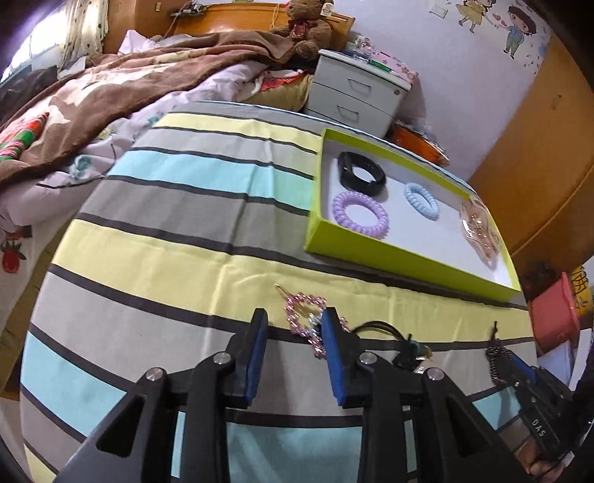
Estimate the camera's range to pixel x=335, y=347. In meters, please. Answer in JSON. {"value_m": 0.09}
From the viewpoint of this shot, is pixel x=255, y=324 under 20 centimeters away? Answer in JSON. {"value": true}
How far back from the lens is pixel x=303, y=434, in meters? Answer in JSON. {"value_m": 0.10}
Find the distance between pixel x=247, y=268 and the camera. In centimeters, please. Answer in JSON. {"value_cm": 15}
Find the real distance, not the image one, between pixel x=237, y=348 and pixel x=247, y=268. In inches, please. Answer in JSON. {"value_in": 3}
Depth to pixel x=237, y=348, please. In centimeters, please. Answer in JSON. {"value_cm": 8}
